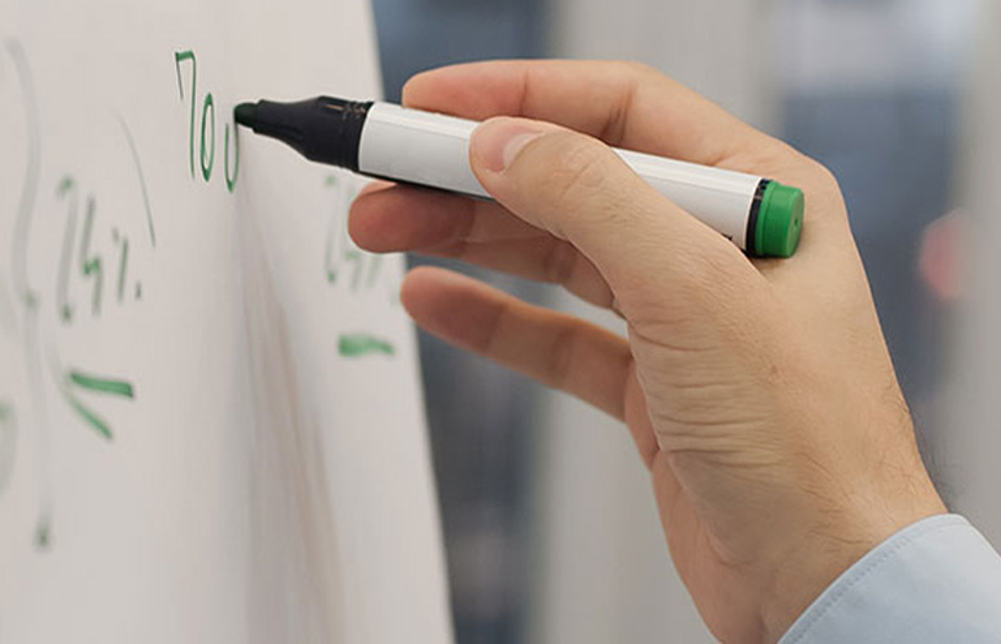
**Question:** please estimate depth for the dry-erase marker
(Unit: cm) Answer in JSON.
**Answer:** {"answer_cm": 33.8}

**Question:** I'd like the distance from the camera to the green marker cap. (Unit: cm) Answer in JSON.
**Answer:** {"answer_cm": 33.0}

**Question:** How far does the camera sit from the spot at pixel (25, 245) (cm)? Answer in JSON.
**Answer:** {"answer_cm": 25.5}

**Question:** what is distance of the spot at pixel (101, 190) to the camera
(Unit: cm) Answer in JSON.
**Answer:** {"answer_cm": 27.5}

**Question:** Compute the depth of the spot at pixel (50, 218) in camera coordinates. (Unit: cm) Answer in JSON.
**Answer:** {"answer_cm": 26.0}

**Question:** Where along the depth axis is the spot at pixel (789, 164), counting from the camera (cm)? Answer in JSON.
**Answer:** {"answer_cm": 36.8}

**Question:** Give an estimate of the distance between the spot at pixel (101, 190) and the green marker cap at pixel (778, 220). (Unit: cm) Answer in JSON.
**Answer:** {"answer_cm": 13.8}

